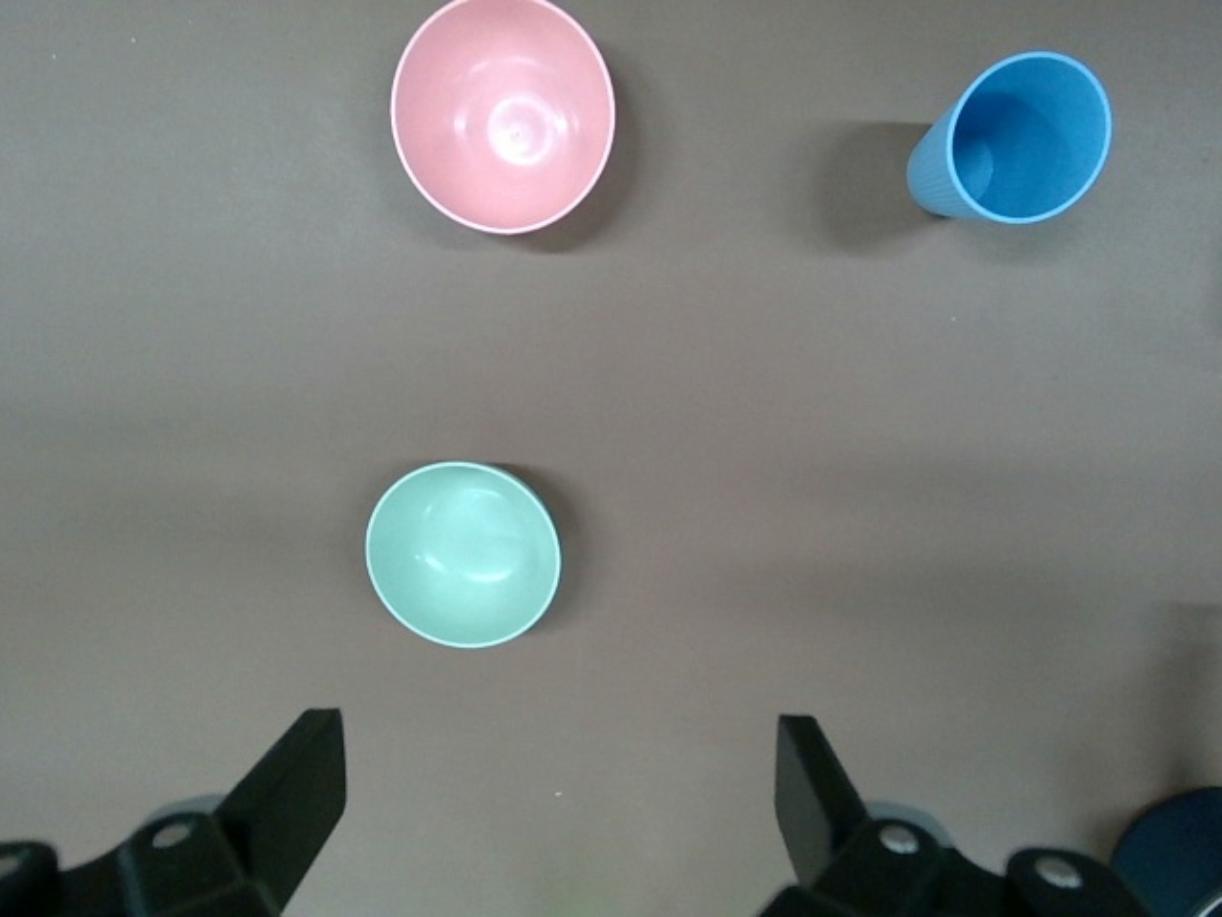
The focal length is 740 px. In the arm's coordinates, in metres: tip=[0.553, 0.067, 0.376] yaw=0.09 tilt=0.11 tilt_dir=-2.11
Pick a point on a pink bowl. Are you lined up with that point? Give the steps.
Pink bowl: pixel (503, 100)
Where the gripper would land: (628, 437)
Error right in the image ~ -0.078 m
Error up in the image ~ 0.225 m
Image right, in the arm's axes = (cos(yaw), sin(yaw)) = (cos(0.09), sin(0.09)) = (0.996, 0.090)
Image up, in the arm's axes = (-sin(yaw), cos(yaw)) = (-0.090, 0.996)
Move = error right * image right + error up * image up = -0.078 * (0.996, 0.090) + 0.225 * (-0.090, 0.996) = (-0.098, 0.217) m
Target = tip + move = (0.553, 0.067) + (-0.098, 0.217) = (0.455, 0.284) m
Distance to move = sqrt((-0.098)**2 + 0.217**2) = 0.238 m
Lined up (within 0.02 m)? 0.238 >= 0.02, so no
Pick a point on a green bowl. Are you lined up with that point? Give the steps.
Green bowl: pixel (461, 539)
Where the gripper would land: (628, 437)
Error right in the image ~ -0.126 m
Error up in the image ~ -0.077 m
Image right, in the arm's axes = (cos(yaw), sin(yaw)) = (cos(0.09), sin(0.09)) = (0.996, 0.090)
Image up, in the arm's axes = (-sin(yaw), cos(yaw)) = (-0.090, 0.996)
Move = error right * image right + error up * image up = -0.126 * (0.996, 0.090) + (-0.077) * (-0.090, 0.996) = (-0.119, -0.088) m
Target = tip + move = (0.553, 0.067) + (-0.119, -0.088) = (0.434, -0.021) m
Distance to move = sqrt((-0.119)**2 + (-0.088)**2) = 0.148 m
Lined up (within 0.02 m)? 0.148 >= 0.02, so no
